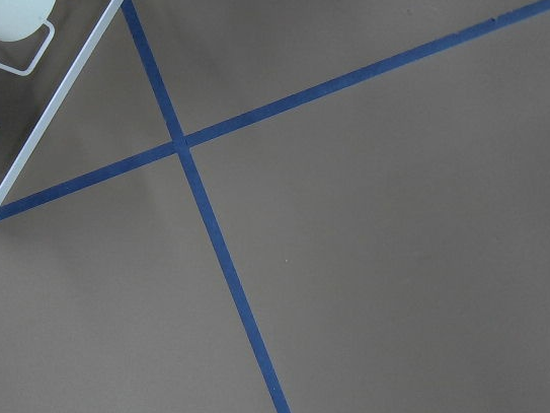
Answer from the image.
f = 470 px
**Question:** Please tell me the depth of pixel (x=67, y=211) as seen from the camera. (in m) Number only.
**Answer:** 0.370

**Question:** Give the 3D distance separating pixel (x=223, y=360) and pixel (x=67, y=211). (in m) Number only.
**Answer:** 0.172

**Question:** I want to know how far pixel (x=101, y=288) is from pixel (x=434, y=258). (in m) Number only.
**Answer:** 0.266

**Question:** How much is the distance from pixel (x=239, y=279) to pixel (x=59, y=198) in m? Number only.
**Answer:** 0.157

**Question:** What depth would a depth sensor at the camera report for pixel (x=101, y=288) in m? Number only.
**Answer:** 0.372

